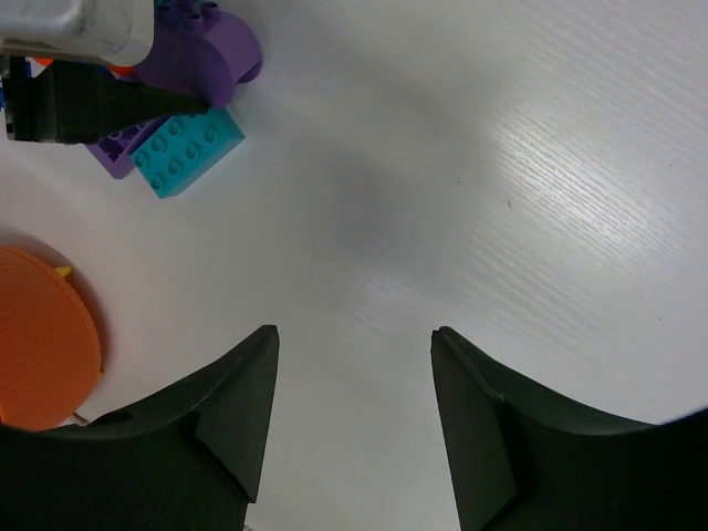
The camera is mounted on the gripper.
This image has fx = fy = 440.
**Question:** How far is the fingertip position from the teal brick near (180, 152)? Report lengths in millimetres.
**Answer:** 174

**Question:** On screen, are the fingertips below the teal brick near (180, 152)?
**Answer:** yes

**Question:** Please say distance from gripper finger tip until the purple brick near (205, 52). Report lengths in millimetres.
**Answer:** 169

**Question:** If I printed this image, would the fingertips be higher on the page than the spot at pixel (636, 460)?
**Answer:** yes

